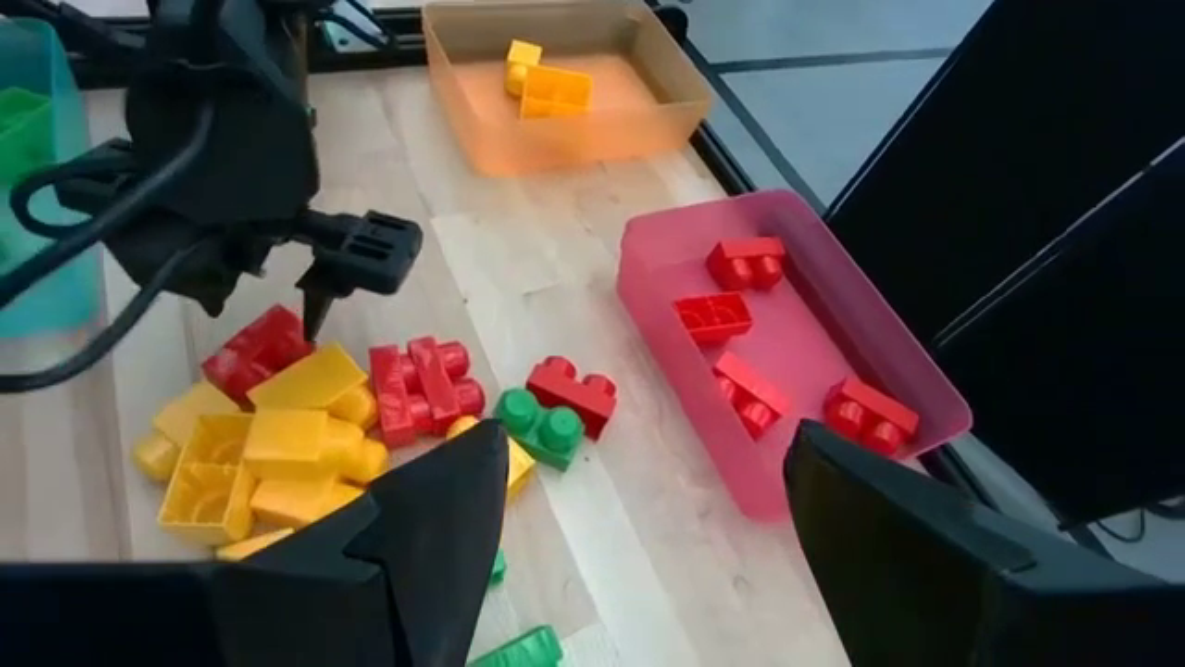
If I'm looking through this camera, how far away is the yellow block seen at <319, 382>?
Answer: It's about 38.3 centimetres away.
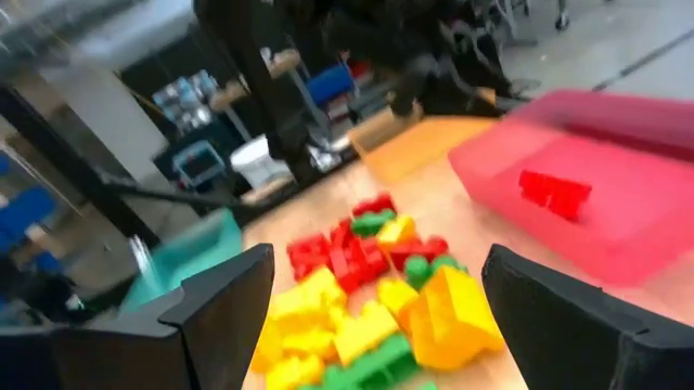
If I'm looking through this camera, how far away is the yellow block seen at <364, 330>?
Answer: It's about 34.3 centimetres away.
